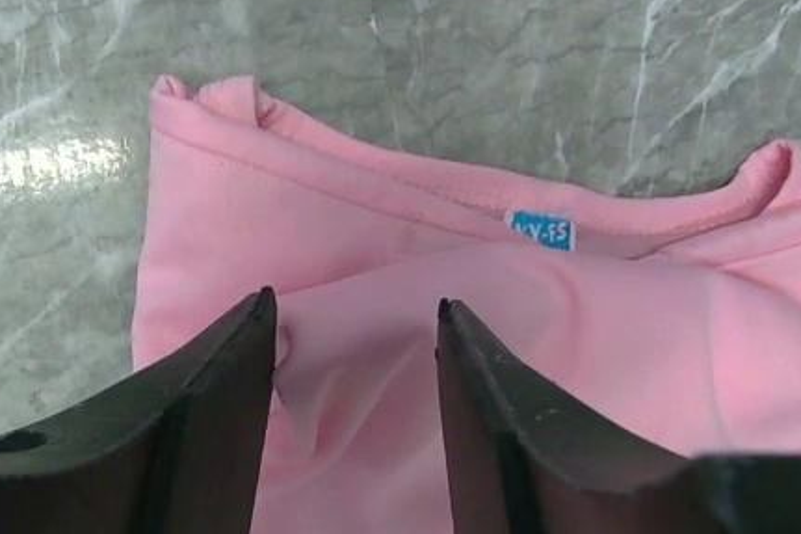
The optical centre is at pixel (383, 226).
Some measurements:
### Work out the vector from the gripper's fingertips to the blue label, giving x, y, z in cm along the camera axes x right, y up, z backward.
(5.7, 1.6, -7.0)

